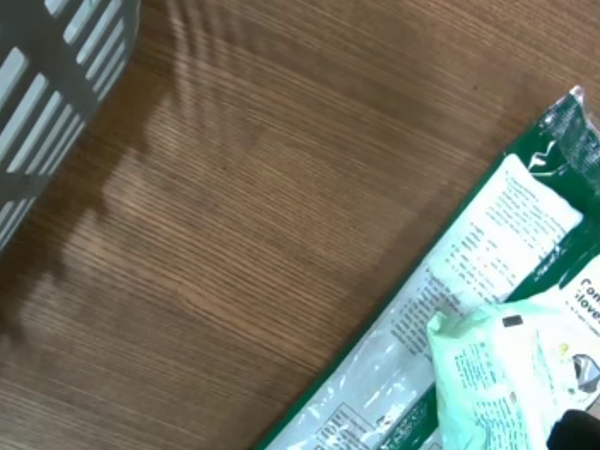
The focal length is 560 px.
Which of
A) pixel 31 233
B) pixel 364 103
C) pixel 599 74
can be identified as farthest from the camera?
pixel 599 74

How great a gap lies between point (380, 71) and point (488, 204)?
0.091 meters

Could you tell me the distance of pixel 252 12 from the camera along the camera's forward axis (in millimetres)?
288

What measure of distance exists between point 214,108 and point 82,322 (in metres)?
0.127

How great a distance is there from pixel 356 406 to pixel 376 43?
0.190 m

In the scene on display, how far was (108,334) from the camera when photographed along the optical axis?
0.272 metres

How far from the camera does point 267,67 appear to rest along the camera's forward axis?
0.948 ft

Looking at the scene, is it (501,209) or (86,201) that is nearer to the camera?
(86,201)

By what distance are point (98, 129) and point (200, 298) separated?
9.9cm

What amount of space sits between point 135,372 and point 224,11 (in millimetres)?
189

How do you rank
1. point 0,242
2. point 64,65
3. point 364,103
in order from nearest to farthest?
point 64,65 < point 0,242 < point 364,103

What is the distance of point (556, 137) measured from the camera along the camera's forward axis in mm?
313

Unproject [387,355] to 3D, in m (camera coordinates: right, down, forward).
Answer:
(0.044, 0.067, 0.286)

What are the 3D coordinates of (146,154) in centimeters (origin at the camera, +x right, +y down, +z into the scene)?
(-7.8, -3.5, 27.6)

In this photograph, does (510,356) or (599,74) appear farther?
(599,74)

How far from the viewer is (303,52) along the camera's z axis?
293 millimetres

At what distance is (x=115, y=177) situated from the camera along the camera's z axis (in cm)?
27.3

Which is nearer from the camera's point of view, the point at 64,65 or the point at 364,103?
the point at 64,65

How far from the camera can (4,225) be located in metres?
0.230

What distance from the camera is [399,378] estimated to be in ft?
0.945

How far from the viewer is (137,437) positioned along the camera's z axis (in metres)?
0.275

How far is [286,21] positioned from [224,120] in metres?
0.061

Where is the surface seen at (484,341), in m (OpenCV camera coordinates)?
(0.089, 0.057, 0.275)
